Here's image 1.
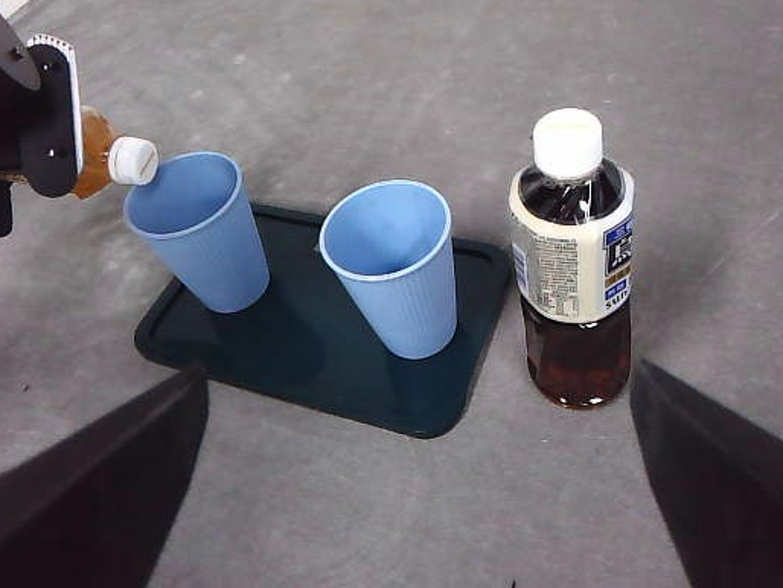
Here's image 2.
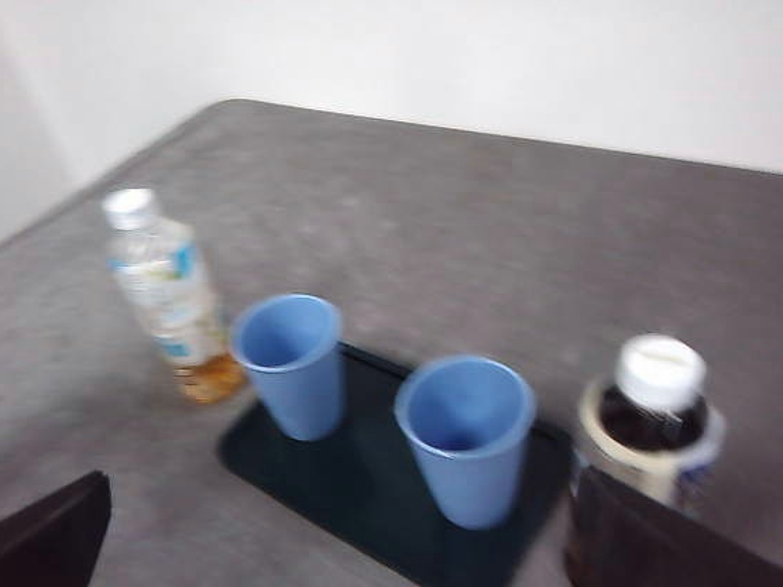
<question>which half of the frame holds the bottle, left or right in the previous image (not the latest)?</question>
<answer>right</answer>
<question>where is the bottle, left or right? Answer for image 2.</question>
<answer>left</answer>
